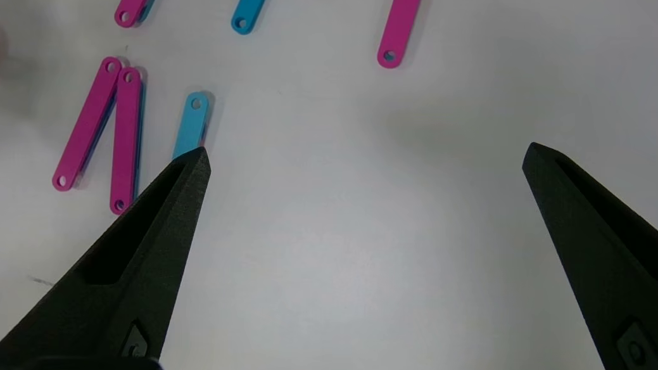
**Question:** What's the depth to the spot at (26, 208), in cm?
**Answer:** ~39.2 centimetres

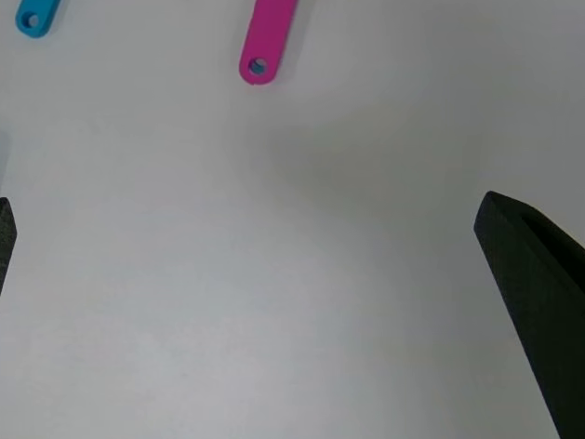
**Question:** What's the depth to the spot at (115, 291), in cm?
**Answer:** ~31.9 centimetres

